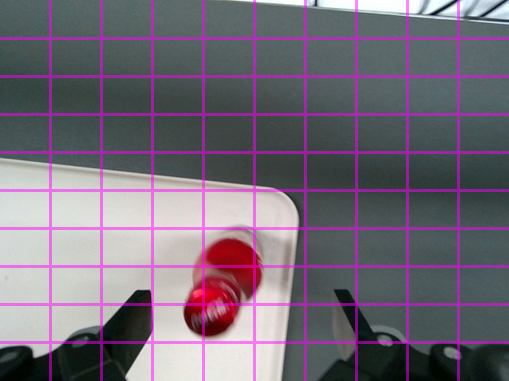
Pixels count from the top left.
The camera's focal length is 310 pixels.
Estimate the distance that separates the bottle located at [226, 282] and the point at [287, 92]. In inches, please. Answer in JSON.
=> {"estimate_in": 9.5}
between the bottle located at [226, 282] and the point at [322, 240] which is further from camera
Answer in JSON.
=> {"estimate": "point at [322, 240]"}
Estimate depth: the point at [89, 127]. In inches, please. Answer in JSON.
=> {"estimate_in": 13.1}
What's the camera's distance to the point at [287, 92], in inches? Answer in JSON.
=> {"estimate_in": 13.3}
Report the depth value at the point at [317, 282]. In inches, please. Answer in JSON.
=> {"estimate_in": 13.2}
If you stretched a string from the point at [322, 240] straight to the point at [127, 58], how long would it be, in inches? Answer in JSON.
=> {"estimate_in": 11.5}
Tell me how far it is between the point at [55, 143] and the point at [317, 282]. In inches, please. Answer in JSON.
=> {"estimate_in": 12.8}
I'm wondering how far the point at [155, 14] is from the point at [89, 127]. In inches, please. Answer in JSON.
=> {"estimate_in": 5.7}
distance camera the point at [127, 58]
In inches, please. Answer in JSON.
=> {"estimate_in": 13.2}
